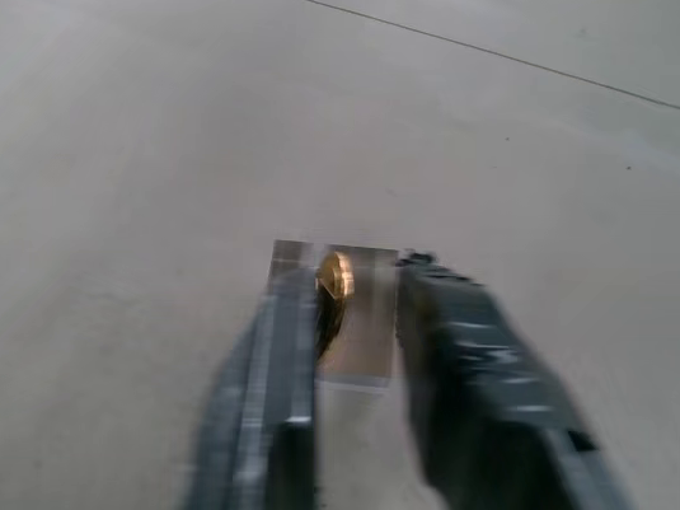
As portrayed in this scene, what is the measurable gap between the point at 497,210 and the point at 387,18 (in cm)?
9.5

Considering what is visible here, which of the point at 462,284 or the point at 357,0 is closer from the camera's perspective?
the point at 462,284

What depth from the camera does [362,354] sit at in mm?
104

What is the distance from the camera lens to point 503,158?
163mm

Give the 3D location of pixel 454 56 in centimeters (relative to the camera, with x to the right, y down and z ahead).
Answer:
(4.2, -7.3, 18.5)

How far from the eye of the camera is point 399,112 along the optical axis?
17.0cm

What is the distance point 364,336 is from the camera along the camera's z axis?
0.339 ft

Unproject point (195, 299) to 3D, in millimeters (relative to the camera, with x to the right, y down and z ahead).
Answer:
(-39, 12, 134)

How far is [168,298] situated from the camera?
0.134 m

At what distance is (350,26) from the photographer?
0.192 meters

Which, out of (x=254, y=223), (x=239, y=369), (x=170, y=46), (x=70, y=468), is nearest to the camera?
(x=239, y=369)

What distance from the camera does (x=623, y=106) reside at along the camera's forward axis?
17.6 cm

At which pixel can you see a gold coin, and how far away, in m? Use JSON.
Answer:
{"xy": [332, 286], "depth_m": 0.099}

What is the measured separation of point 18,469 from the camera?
112 mm

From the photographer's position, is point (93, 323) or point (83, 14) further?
point (83, 14)

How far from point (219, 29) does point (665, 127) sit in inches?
6.35

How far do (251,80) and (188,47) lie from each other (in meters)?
0.030

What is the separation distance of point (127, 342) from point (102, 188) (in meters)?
0.053
